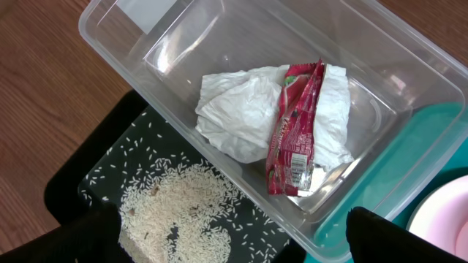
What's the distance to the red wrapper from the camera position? 24.0 cm
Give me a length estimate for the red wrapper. 12.6 cm
